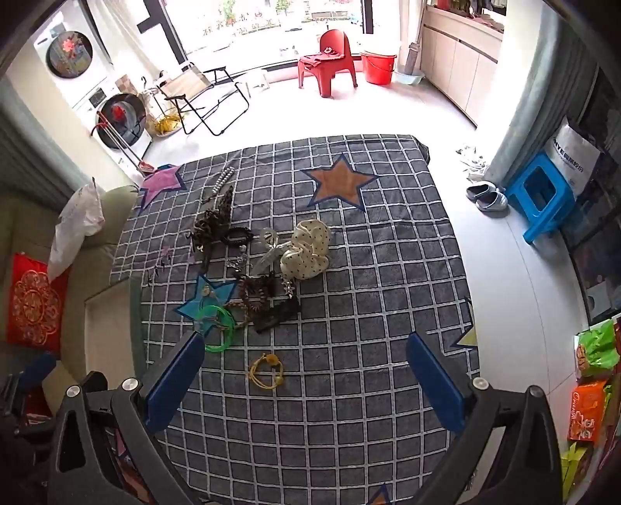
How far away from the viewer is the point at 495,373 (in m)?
0.660

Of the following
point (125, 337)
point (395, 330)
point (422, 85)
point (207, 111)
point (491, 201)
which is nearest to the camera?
point (395, 330)

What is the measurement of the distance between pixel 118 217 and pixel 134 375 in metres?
0.571

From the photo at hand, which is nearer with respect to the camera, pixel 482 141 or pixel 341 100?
pixel 482 141

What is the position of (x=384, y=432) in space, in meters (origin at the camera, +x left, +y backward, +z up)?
(-0.114, -0.265, -0.237)

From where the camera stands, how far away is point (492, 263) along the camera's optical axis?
0.818 m

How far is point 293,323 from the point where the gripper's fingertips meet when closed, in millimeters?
221

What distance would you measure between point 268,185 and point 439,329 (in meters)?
0.392

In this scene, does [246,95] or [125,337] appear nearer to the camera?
[125,337]

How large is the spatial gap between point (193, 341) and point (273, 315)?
25.8 centimetres

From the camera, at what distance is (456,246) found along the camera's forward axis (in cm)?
33.8

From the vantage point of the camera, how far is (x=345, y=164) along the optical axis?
43.2cm

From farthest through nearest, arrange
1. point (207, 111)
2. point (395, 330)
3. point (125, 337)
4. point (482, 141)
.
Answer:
point (207, 111), point (482, 141), point (125, 337), point (395, 330)

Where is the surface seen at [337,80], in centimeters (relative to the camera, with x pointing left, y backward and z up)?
(-26.3, -146.0, 146.6)

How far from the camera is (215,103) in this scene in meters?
1.591

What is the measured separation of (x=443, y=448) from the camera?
0.232m

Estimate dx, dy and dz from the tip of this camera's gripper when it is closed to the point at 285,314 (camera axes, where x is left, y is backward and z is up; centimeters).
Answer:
(2.8, -21.5, -3.4)

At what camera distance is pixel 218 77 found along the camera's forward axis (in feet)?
4.560

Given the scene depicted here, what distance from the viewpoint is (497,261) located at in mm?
815

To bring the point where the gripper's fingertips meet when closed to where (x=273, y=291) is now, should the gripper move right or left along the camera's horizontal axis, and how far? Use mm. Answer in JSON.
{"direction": "left", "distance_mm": 48}

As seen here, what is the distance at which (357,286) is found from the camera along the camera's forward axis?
0.347 metres

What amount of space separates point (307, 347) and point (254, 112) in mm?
1696

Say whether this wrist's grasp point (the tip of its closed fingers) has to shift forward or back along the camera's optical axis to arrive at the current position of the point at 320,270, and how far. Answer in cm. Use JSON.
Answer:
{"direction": "forward", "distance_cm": 21.5}

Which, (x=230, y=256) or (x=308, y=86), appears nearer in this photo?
(x=230, y=256)

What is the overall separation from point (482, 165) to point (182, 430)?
1638 mm

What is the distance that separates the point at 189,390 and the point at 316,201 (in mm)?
397

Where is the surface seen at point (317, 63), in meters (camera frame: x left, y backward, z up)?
(-0.092, -1.240, 1.424)
